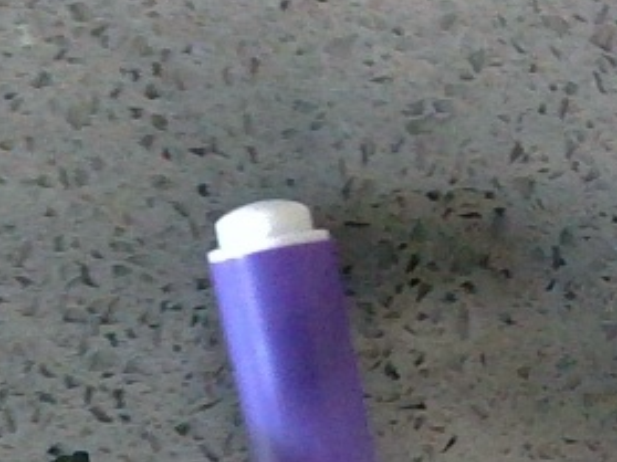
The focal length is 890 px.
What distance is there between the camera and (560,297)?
0.12 meters

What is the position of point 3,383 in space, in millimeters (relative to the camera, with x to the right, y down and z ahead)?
(-40, 20, 117)

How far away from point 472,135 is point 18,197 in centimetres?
6.1

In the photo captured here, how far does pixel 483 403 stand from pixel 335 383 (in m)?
0.02

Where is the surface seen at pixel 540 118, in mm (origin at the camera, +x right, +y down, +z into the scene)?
(32, -15, 120)

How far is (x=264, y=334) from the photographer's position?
0.344ft

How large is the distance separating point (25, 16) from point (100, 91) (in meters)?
0.01

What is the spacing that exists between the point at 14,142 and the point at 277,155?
0.03m

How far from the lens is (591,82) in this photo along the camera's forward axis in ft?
0.40

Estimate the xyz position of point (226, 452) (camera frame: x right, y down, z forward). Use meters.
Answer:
(-0.011, 0.029, 0.116)

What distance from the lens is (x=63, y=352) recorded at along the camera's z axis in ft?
0.38

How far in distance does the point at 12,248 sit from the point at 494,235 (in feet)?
0.21

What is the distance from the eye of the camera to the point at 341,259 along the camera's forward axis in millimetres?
118

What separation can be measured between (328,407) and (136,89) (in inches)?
1.94

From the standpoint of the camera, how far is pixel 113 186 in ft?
0.39

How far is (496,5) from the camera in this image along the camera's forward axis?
121 mm

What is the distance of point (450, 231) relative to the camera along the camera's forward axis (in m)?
0.12

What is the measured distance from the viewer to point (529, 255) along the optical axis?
0.12m
